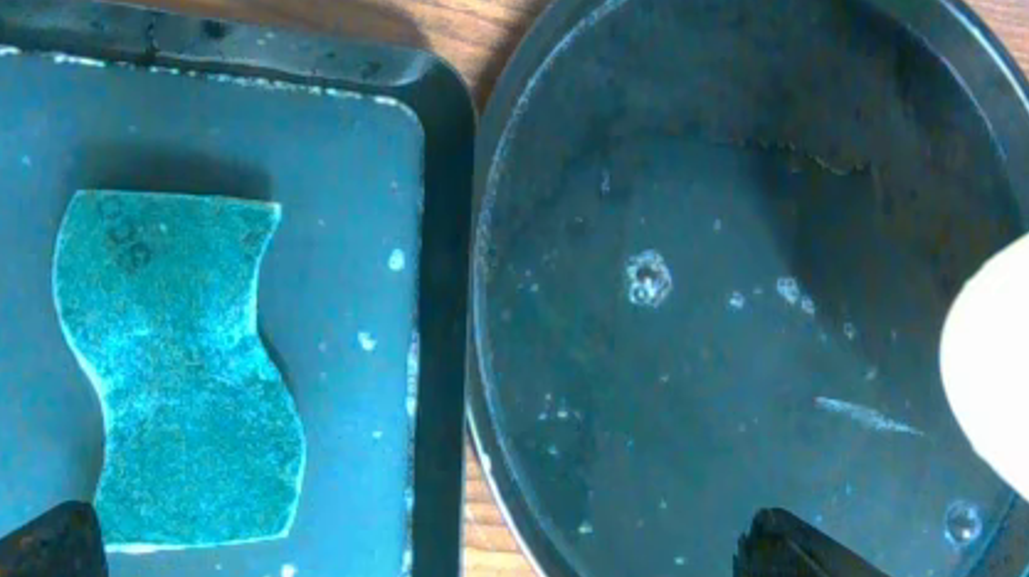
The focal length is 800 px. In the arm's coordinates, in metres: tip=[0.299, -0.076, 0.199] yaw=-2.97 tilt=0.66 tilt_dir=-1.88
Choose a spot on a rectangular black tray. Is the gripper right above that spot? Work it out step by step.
Rectangular black tray: at (107, 55)
Going straight down, the gripper lands at: (230, 427)
Error right in the image ≈ -0.047 m
Error up in the image ≈ 0.130 m
Image right, in the arm's axes = (cos(yaw), sin(yaw)) = (cos(-2.97), sin(-2.97)) = (-0.985, -0.171)
Image up, in the arm's axes = (-sin(yaw), cos(yaw)) = (0.171, -0.985)
Move = error right * image right + error up * image up = -0.047 * (-0.985, -0.171) + 0.130 * (0.171, -0.985) = (0.069, -0.120) m
Goal = tip + move = (0.299, -0.076) + (0.069, -0.120) = (0.368, -0.196) m
Distance to move = sqrt(0.069^2 + (-0.120)^2) = 0.138 m
Lined up (within 0.02 m)? 0.138 >= 0.02, so no
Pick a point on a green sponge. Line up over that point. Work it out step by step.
Green sponge: at (156, 250)
Going straight down, the gripper lands at: (230, 427)
Error right in the image ≈ -0.027 m
Error up in the image ≈ 0.057 m
Image right, in the arm's axes = (cos(yaw), sin(yaw)) = (cos(-2.97), sin(-2.97)) = (-0.985, -0.171)
Image up, in the arm's axes = (-sin(yaw), cos(yaw)) = (0.171, -0.985)
Move = error right * image right + error up * image up = -0.027 * (-0.985, -0.171) + 0.057 * (0.171, -0.985) = (0.036, -0.052) m
Goal = tip + move = (0.299, -0.076) + (0.036, -0.052) = (0.335, -0.128) m
Distance to move = sqrt(0.036^2 + (-0.052)^2) = 0.063 m
Lined up before the move (within 0.02 m)? 0.063 >= 0.02, so no
